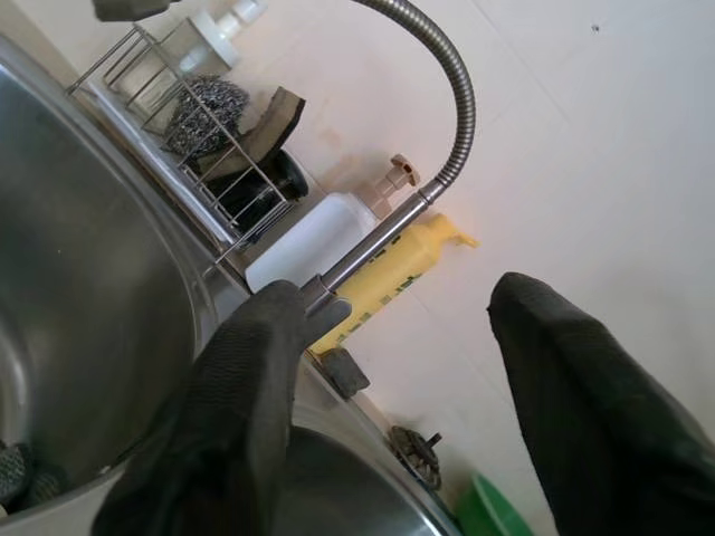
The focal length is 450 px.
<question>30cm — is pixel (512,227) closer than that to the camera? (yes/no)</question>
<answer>no</answer>
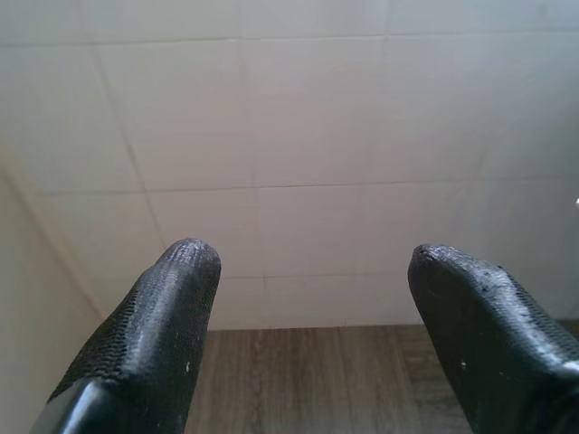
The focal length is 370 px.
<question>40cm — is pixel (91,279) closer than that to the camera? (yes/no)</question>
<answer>no</answer>
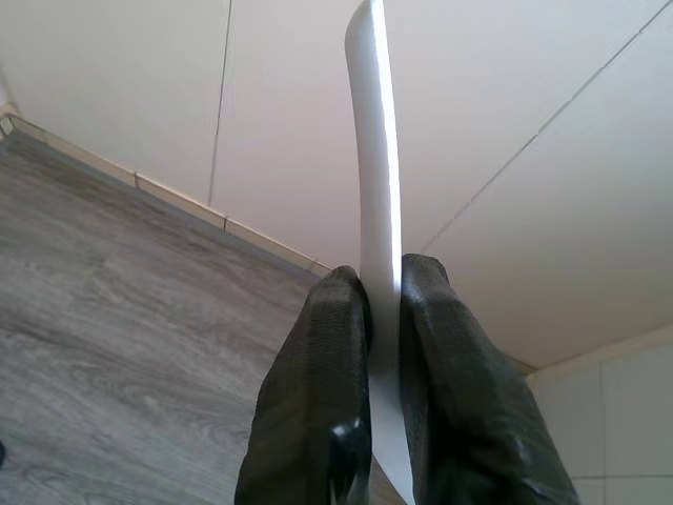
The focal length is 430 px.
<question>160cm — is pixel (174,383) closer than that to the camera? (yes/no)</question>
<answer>yes</answer>
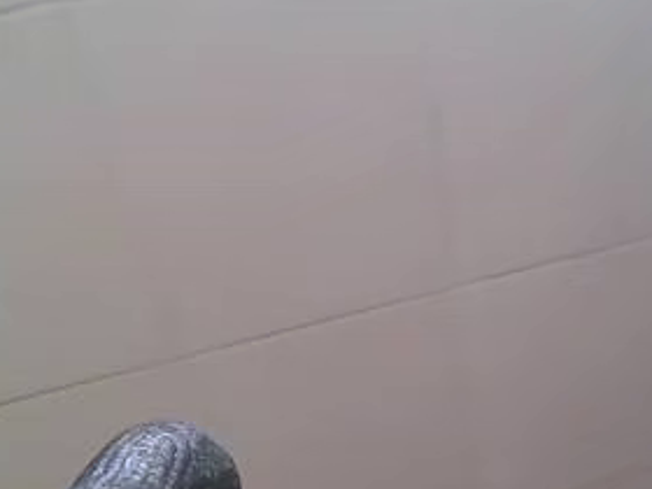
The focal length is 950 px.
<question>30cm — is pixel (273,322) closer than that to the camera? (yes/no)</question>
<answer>no</answer>
